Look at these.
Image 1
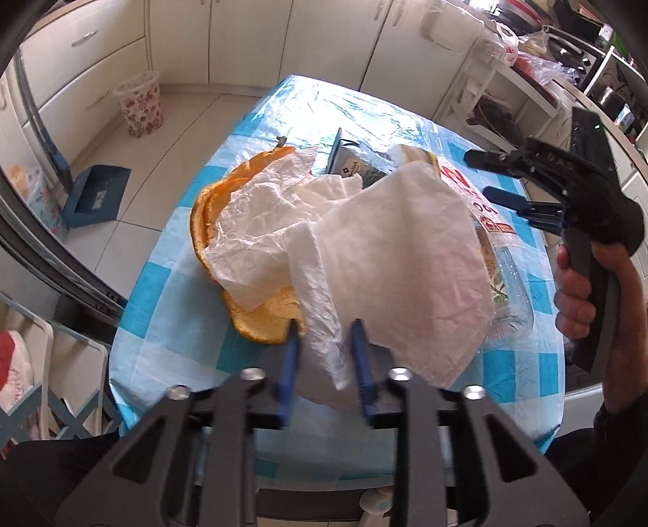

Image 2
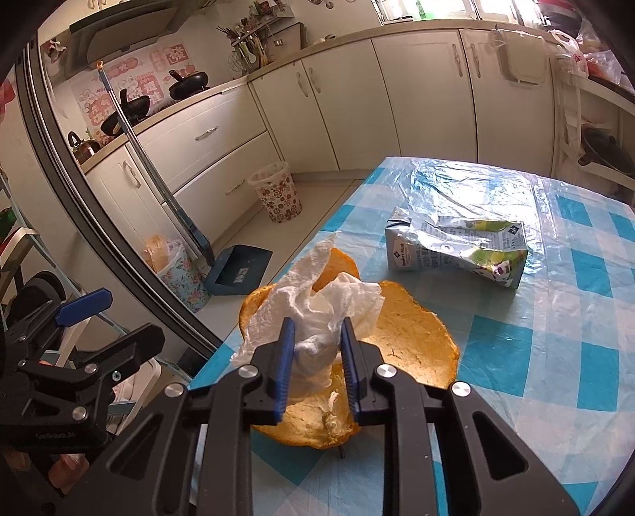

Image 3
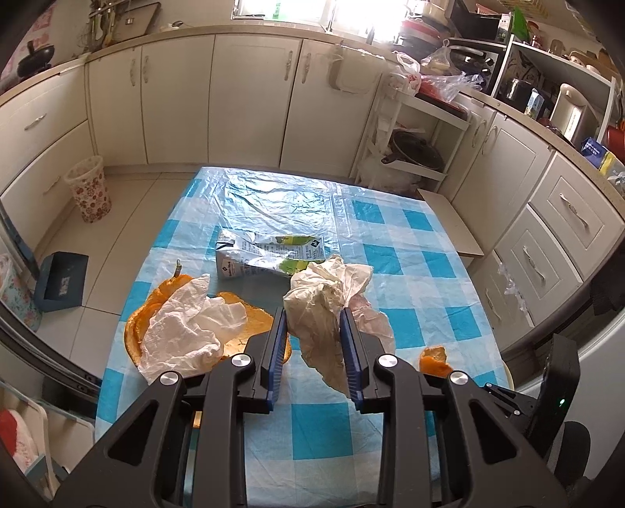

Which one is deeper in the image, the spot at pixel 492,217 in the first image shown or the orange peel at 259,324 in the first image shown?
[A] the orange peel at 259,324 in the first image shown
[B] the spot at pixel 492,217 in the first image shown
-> B
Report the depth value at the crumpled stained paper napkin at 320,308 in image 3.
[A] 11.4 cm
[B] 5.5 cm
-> A
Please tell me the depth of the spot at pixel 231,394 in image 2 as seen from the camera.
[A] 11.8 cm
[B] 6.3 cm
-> B
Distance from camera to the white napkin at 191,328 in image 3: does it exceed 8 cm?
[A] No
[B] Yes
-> B
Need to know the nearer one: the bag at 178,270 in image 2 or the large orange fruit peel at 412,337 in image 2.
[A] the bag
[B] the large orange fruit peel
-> B
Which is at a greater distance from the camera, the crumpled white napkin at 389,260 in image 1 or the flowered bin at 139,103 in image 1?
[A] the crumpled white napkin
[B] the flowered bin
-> B
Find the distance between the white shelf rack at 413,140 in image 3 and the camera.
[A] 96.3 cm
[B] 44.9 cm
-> A
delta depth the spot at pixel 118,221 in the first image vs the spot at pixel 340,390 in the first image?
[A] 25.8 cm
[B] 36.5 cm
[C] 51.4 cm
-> C
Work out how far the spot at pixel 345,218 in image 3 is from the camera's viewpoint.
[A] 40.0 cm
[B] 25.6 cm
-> A
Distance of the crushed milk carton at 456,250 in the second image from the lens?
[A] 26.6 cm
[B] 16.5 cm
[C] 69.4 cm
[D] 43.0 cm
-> B
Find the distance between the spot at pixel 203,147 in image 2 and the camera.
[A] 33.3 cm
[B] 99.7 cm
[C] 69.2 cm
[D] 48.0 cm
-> B
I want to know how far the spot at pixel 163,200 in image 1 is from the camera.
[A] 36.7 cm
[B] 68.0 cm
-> B
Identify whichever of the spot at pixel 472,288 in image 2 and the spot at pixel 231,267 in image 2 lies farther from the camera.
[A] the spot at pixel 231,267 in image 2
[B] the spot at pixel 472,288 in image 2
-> A
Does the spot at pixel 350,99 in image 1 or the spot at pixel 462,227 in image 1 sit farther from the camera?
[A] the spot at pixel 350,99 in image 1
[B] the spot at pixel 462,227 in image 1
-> A
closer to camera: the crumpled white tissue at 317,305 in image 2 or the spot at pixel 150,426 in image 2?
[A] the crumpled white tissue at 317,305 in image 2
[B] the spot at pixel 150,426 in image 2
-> B
